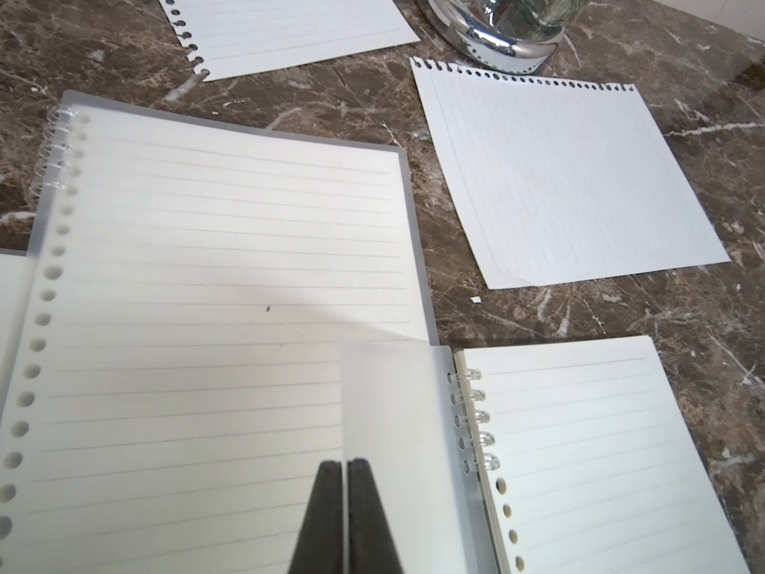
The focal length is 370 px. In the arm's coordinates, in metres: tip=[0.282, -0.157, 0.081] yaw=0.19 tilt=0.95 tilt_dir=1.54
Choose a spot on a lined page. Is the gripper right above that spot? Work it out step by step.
Lined page: at (576, 203)
Spot straight below the gripper: (293, 472)
Error right in the picture ≈ 0.203 m
Error up in the picture ≈ 0.165 m
Picture right, in the arm's axes = (cos(yaw), sin(yaw)) = (cos(0.19), sin(0.19)) = (0.982, 0.189)
Picture up, in the arm's axes = (-sin(yaw), cos(yaw)) = (-0.189, 0.982)
Move = error right × picture right + error up × picture up = 0.203 × (0.982, 0.189) + 0.165 × (-0.189, 0.982) = (0.168, 0.200) m
Goal = tip + move = (0.282, -0.157) + (0.168, 0.200) = (0.450, 0.043) m
Distance to move = √(0.168² + 0.200²) = 0.261 m
Lined up (within 0.02 m)? 0.261 ≥ 0.02, so no
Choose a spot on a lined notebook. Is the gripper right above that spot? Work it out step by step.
Lined notebook: at (608, 522)
Spot straight below the gripper: (293, 472)
Error right in the picture ≈ 0.162 m
Error up in the picture ≈ -0.023 m
Picture right, in the arm's axes = (cos(yaw), sin(yaw)) = (cos(0.19), sin(0.19)) = (0.982, 0.189)
Picture up, in the arm's axes = (-sin(yaw), cos(yaw)) = (-0.189, 0.982)
Move = error right × picture right + error up × picture up = 0.162 × (0.982, 0.189) + (-0.023) × (-0.189, 0.982) = (0.163, 0.008) m
Goal = tip + move = (0.282, -0.157) + (0.163, 0.008) = (0.445, -0.149) m
Distance to move = √(0.163² + 0.008²) = 0.163 m
Lined up (within 0.02 m)? 0.163 ≥ 0.02, so no
